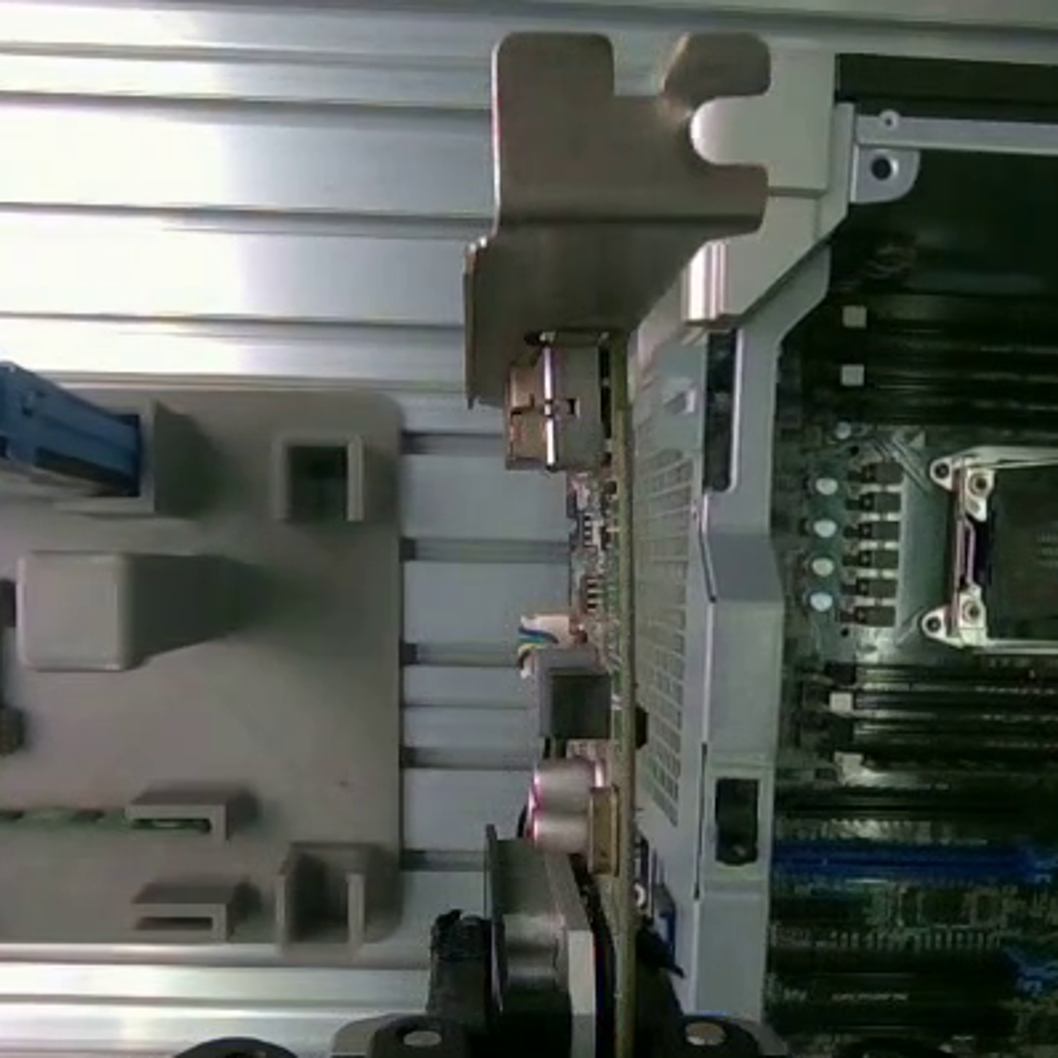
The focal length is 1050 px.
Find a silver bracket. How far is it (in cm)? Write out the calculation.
Pixel: (612, 200)
Edge pixels: (495, 219), (761, 219)
Apparent size = 761 − 495 = 266 px
Real size ≈ 2.6 cm
Depth = focal length × real size ÷ apparent size = 1050 × 2.6 ÷ 266 = 10.3 cm
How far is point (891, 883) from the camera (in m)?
0.389
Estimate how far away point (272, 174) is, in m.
0.385
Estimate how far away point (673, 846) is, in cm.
26.1
